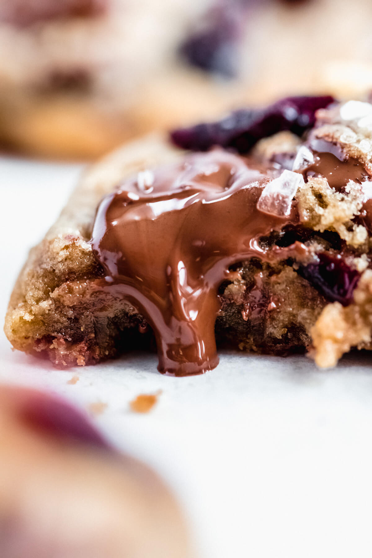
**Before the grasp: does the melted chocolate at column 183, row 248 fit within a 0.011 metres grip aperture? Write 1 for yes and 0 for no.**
0

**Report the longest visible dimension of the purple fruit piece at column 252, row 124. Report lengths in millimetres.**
20 millimetres

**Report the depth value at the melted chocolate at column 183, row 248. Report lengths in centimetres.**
6.8 centimetres

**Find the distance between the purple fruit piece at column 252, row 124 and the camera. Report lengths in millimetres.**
86 millimetres

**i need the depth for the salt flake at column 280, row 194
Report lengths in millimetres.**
67 millimetres

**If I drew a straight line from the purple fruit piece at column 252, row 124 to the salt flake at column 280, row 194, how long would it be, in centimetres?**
2.2 centimetres

